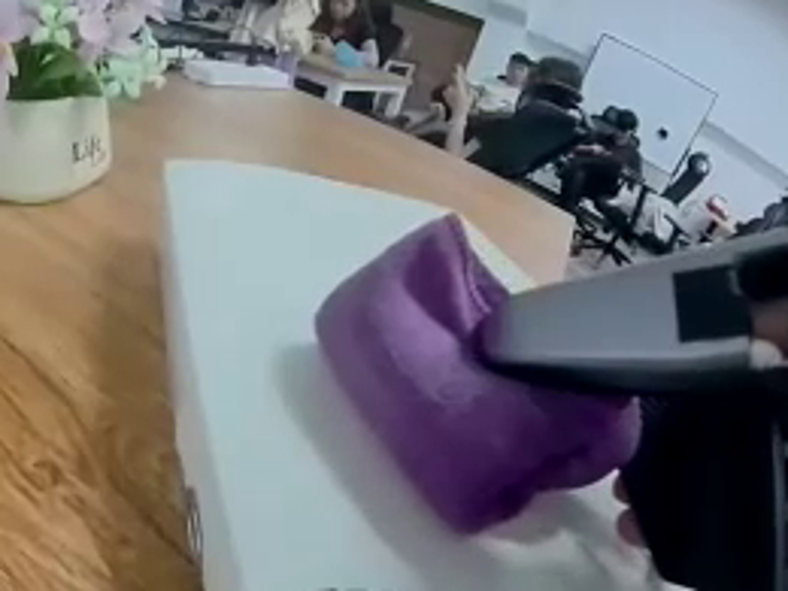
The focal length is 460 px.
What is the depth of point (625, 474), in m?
0.137
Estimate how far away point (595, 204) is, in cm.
305.8
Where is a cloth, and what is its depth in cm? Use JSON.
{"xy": [444, 383], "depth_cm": 13.0}
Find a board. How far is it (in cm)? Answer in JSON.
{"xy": [262, 337], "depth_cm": 17.8}
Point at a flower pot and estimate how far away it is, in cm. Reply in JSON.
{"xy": [37, 128], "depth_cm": 27.7}
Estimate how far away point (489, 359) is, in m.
0.135
